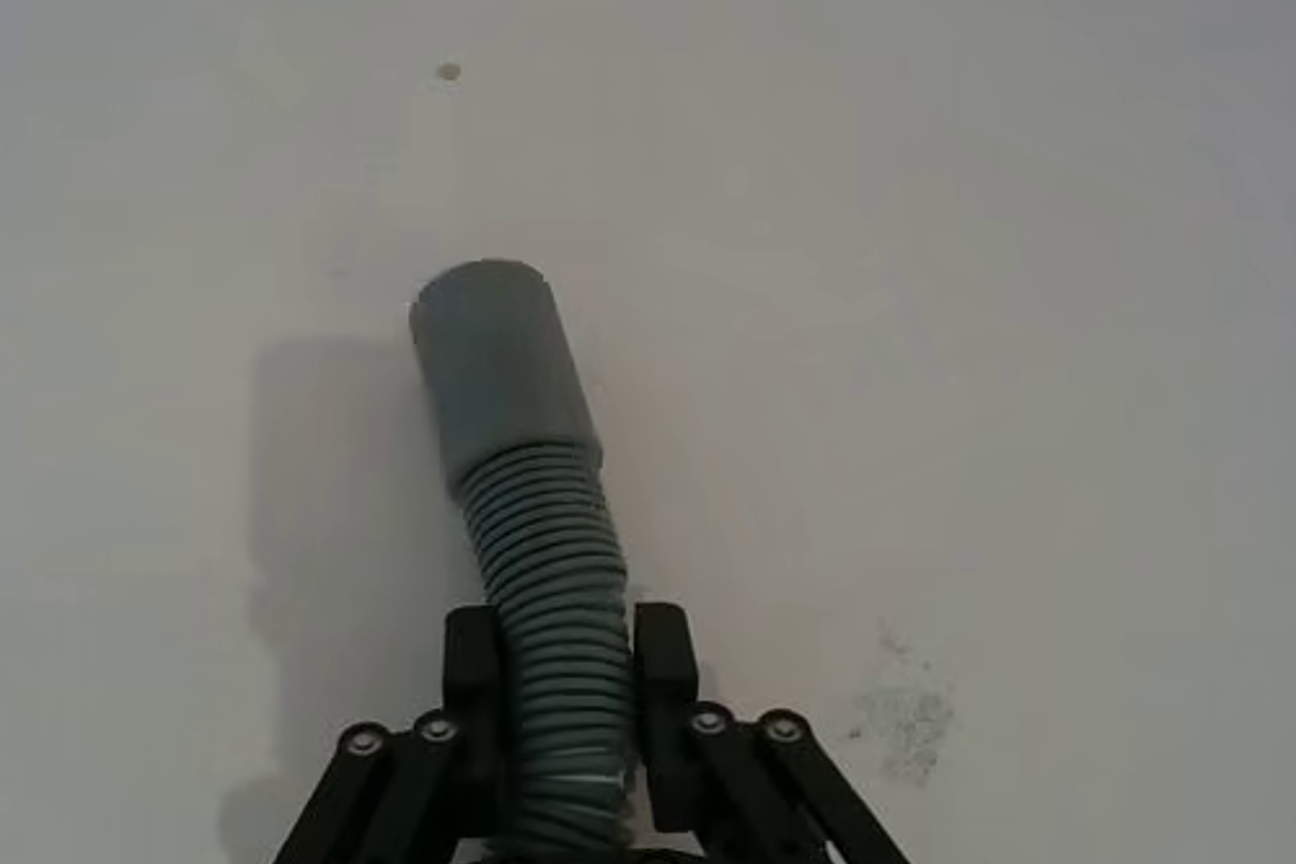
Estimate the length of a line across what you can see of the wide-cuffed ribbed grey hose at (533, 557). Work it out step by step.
Physical size ≈ 2.4 cm
Edge pixels: (479, 566), (619, 543)
Apparent size = √((619 − 479)² + (566 − 543)²) = 142 px
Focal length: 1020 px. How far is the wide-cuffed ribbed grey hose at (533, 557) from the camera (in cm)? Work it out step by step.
Distance from the camera = focal length × physical size / apparent size = 1020 × 2.4 / 142 = 17.2 cm
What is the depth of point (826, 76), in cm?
22.4
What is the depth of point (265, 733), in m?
0.167
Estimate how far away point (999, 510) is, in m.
0.186
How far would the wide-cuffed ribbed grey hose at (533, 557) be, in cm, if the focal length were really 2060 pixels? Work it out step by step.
Distance from the camera = focal length × physical size / apparent size = 2060 × 2.4 / 142 = 34.8 cm
